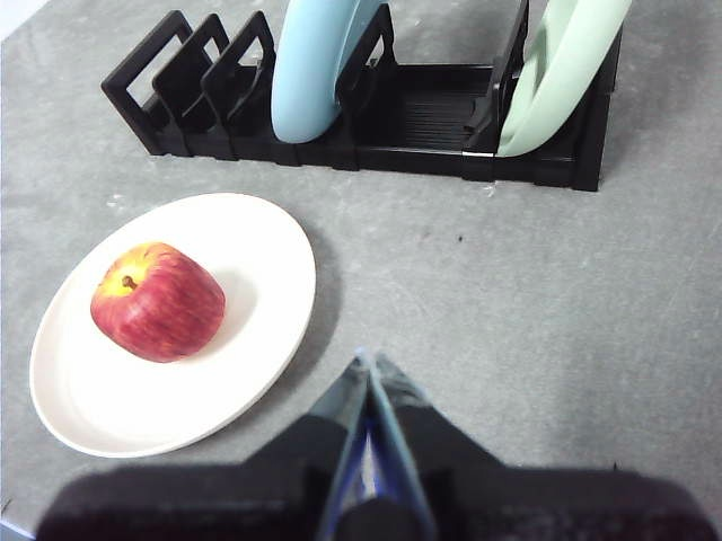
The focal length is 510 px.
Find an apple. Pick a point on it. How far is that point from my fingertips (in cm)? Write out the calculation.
Where the fingertips would meet: pixel (369, 367), depth ≈ 13.4 cm
Apple: pixel (157, 301), depth ≈ 29.0 cm
Forward = object depth − fingertip depth = 29.0 − 13.4 = 15.6 cm
Right of the fingertips ≈ -12.1 cm
Down from the fingertips ≈ -0.7 cm
Distance = √(forward² + right² + down²) = √(15.6² + (-12.1)² + (-0.7)²) = 19.8 cm
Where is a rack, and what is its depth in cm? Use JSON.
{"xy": [417, 118], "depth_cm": 42.5}
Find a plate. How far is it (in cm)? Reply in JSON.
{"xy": [260, 260], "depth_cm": 36.8}
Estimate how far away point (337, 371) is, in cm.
31.2
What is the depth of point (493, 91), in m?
0.320
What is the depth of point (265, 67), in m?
0.484
